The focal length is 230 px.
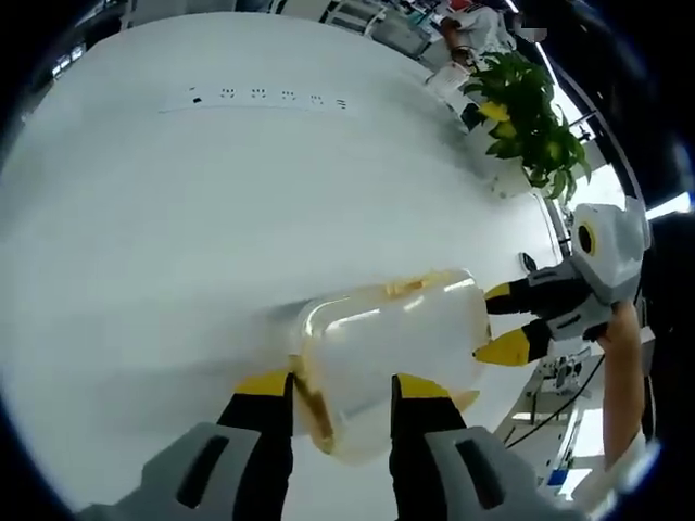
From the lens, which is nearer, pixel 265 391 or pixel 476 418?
pixel 265 391

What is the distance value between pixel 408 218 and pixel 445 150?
0.849 ft

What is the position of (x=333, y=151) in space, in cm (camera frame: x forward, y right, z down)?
(25.0, -1.1, -14.1)

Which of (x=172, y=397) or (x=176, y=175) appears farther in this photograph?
(x=176, y=175)

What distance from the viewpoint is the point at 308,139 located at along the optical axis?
0.237 meters

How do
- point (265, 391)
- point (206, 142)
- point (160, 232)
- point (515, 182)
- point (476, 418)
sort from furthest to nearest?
1. point (515, 182)
2. point (476, 418)
3. point (206, 142)
4. point (160, 232)
5. point (265, 391)

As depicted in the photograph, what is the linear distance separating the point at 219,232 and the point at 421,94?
621mm

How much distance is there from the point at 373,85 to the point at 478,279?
425 millimetres

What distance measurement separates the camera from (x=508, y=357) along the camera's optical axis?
13.0 cm

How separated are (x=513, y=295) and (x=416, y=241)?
135mm

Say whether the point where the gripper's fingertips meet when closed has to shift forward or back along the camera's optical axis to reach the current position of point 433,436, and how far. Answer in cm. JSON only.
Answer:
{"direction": "back", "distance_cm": 7.0}

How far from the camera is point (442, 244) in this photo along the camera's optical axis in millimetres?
297

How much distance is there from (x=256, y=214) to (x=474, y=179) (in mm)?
464

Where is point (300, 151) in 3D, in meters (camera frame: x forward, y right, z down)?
(0.227, -0.048, -0.130)

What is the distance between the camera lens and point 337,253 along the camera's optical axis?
0.709 feet

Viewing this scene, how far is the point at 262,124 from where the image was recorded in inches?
8.43

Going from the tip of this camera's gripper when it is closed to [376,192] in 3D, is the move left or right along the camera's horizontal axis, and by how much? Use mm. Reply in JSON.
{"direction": "right", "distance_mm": 42}

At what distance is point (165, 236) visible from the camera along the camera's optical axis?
0.478ft

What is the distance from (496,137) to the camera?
31.8 centimetres

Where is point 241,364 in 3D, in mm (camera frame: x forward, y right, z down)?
(153, -78, 72)

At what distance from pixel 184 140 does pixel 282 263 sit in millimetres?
173

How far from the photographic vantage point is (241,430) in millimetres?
53

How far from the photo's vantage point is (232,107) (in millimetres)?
202

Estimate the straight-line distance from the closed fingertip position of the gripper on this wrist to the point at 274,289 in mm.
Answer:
85

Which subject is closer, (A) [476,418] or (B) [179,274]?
(B) [179,274]

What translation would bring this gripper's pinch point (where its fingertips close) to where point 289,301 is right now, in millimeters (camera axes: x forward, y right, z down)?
(60, -42, -24)

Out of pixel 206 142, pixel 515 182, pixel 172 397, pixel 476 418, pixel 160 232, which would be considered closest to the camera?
pixel 172 397
